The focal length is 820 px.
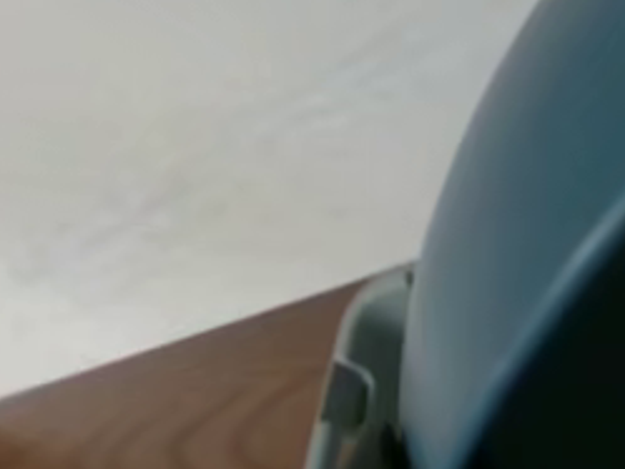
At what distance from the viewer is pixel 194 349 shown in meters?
0.744

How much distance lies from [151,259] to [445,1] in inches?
14.70

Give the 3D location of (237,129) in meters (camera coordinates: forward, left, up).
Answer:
(0.462, 0.041, 0.060)

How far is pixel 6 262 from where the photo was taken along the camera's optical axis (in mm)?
717

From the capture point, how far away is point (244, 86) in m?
0.426

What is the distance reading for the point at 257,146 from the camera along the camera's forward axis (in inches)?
18.57

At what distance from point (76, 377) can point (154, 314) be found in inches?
10.30

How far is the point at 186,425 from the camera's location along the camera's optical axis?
0.690 meters

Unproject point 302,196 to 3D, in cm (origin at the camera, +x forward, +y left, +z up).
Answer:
(50.7, 0.5, 2.4)

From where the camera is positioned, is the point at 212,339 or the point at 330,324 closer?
the point at 330,324

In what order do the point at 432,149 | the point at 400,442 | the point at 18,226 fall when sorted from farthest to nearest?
the point at 18,226 → the point at 432,149 → the point at 400,442

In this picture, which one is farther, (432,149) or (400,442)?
(432,149)

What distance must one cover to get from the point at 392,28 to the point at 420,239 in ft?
0.612

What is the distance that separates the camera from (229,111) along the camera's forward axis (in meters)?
0.449

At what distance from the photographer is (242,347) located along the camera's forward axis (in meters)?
0.677

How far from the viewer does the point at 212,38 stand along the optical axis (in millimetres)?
401

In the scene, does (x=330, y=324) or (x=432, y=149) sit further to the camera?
(x=330, y=324)

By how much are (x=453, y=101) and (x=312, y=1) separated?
85 millimetres

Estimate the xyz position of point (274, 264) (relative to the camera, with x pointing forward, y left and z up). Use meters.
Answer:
(0.597, 0.025, -0.021)

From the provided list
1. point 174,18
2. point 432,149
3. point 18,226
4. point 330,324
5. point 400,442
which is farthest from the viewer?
point 18,226

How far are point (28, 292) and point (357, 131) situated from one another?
0.450 m

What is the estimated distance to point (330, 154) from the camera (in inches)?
18.03

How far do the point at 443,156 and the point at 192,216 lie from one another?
0.203 meters
